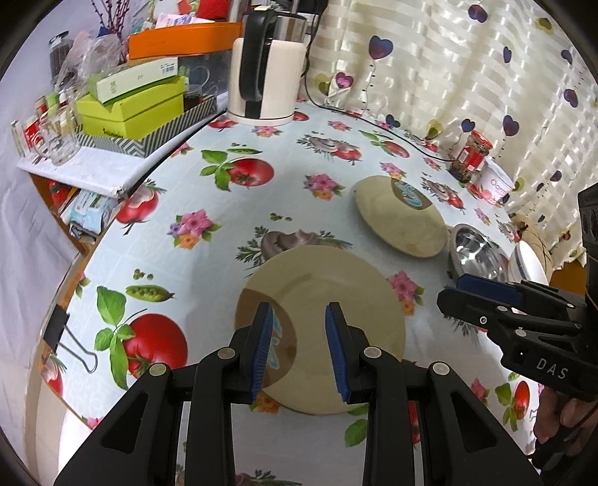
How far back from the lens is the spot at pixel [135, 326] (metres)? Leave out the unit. 0.165
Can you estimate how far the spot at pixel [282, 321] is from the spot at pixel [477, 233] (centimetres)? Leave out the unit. 31.1
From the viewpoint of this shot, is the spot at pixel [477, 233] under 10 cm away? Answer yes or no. No.
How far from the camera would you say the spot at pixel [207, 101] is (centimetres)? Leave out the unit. 37.7
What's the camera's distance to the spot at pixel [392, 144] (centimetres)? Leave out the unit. 46.6
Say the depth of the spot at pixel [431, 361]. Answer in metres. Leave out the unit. 0.193
